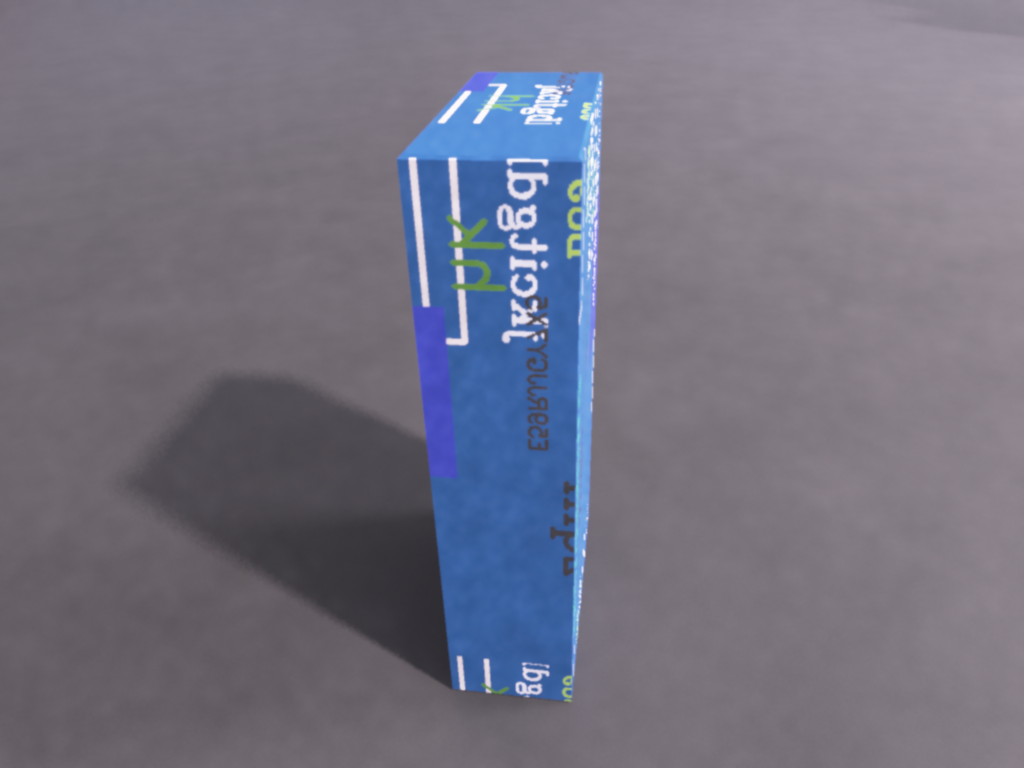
(1) How far back from the lens is the box at (508, 365)?
Solution: 0.188 meters
(2) Estimate how far from the lens pixel (450, 28) is.
Solution: 1.560 meters
(3) Which of pixel (524, 585) or pixel (405, 216) is the shorter distance from the camera?
Solution: Pixel (405, 216)
(4) What's the camera's distance to pixel (143, 6)?
Solution: 2.062 meters
